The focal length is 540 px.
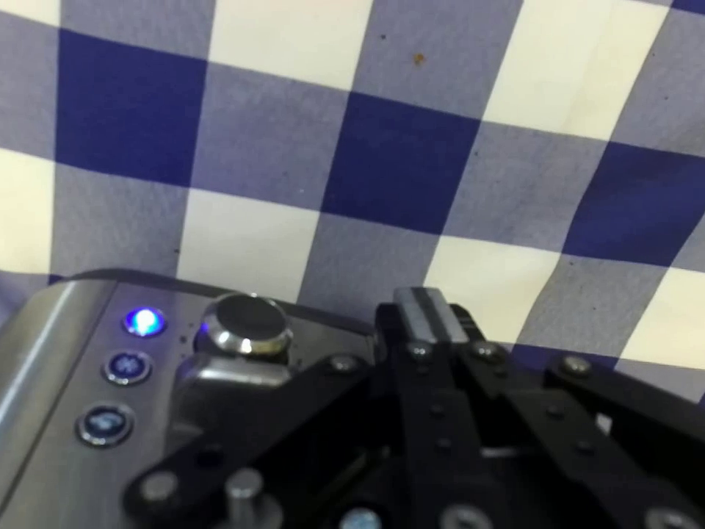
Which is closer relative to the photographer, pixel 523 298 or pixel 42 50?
pixel 42 50

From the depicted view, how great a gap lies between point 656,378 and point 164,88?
0.223 metres

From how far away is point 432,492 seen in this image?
7.8 cm

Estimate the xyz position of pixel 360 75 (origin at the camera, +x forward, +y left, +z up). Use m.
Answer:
(0.171, -0.002, 0.060)

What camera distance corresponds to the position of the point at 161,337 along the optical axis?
13.7 cm

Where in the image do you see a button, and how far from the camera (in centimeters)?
(144, 322), 14.0 centimeters

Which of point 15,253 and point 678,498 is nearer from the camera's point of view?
point 678,498

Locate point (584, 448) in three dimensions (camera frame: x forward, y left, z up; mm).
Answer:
(93, -39, -31)

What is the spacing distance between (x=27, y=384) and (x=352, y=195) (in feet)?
0.371

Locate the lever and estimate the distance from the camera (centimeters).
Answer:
(219, 381), 11.9 centimeters

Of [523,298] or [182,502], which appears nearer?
[182,502]

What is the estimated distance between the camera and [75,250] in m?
0.186

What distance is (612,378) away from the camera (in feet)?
0.402

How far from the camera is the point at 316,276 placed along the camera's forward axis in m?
0.199

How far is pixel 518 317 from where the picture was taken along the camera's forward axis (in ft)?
0.703

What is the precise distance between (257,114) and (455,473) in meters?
0.129

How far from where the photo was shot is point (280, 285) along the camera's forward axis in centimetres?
19.9

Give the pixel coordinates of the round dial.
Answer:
(252,322)

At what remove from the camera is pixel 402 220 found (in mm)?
193

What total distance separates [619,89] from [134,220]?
0.167 meters
